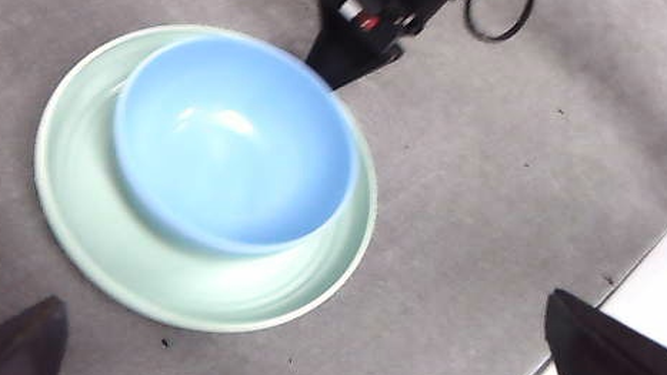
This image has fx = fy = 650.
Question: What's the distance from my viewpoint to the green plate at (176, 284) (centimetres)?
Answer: approx. 37.1 cm

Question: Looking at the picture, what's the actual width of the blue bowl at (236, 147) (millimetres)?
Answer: approx. 144 mm

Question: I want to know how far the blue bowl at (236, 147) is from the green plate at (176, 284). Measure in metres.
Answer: approx. 0.101 m

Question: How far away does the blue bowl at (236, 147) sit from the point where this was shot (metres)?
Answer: approx. 0.428 m

